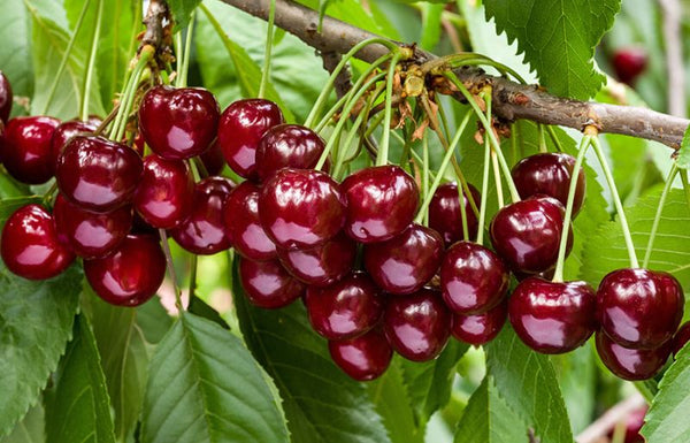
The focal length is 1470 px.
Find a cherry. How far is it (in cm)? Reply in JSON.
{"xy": [639, 307], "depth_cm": 40.0}
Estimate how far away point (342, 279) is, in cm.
43.6
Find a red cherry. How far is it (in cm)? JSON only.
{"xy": [301, 208], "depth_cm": 40.2}
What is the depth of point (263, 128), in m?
0.44
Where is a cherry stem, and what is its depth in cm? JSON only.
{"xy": [569, 209], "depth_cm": 41.8}
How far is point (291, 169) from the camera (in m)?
0.41
